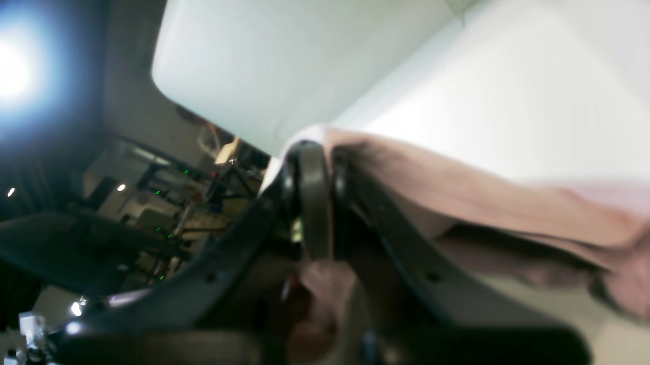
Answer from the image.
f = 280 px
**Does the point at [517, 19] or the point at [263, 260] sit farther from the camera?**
The point at [517, 19]

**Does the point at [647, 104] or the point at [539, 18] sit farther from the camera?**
The point at [539, 18]

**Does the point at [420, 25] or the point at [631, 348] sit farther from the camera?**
The point at [420, 25]

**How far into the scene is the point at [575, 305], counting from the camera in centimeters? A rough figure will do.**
19cm

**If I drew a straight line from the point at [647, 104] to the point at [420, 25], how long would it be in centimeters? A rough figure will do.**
43cm

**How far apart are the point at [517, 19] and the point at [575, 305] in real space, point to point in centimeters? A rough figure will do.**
41cm

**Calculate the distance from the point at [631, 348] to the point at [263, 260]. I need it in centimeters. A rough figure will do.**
25cm

